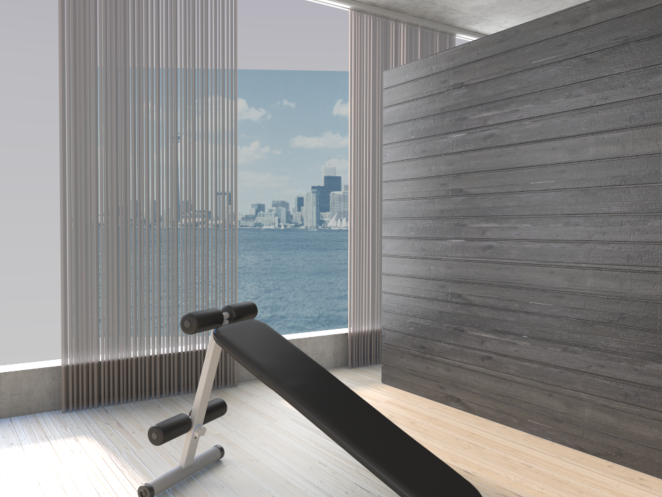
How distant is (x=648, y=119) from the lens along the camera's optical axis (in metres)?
2.60

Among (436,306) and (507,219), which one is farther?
(436,306)

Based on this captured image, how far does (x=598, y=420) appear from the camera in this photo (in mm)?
2817

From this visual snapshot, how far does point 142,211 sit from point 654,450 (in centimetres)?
298

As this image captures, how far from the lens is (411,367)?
12.8ft

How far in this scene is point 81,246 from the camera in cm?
351

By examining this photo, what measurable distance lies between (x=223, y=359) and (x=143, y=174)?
1310 millimetres

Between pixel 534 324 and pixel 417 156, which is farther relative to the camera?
pixel 417 156

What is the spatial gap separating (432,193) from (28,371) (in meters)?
2.59

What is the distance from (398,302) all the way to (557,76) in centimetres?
172

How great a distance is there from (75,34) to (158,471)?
2.48 m

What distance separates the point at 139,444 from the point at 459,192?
221cm

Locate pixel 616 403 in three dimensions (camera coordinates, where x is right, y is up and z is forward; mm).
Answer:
(1300, -706, 2744)

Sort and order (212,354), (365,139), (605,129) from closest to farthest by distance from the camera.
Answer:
(212,354) < (605,129) < (365,139)

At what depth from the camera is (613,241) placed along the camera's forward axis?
108 inches

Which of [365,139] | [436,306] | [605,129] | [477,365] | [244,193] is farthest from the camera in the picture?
[244,193]

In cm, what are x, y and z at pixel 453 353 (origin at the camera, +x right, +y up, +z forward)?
(73, -63, 358)

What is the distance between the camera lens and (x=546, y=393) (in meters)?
3.05

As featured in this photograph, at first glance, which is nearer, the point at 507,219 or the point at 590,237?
the point at 590,237

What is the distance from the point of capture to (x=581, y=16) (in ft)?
9.36

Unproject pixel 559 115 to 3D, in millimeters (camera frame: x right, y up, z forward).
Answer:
(1128, 654, 2959)

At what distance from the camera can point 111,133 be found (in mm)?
3567

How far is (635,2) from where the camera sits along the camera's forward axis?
8.65 ft
